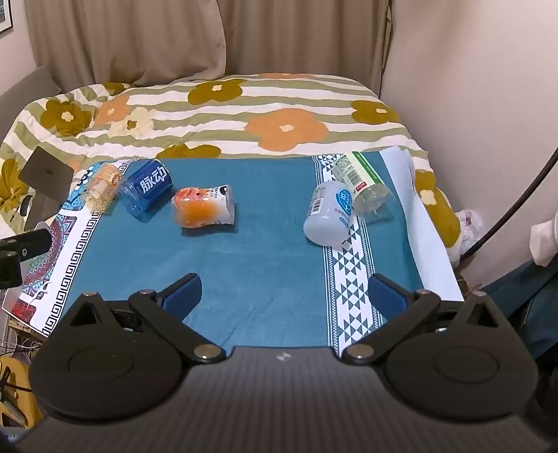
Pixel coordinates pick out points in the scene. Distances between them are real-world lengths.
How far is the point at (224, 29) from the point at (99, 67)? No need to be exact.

0.86 m.

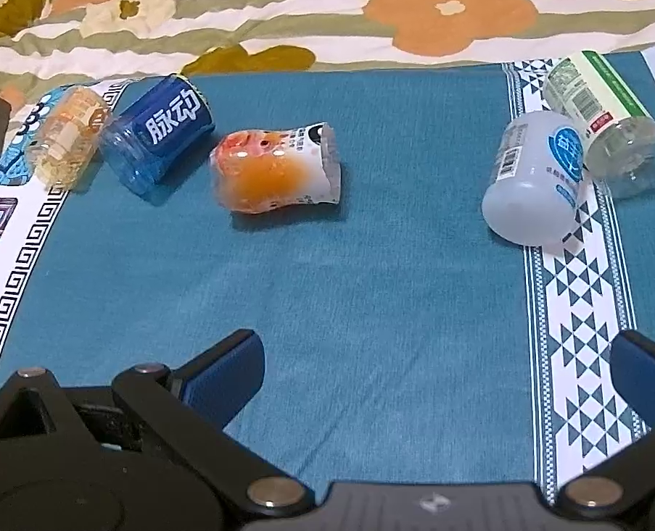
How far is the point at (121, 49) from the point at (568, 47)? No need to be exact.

0.80 m.

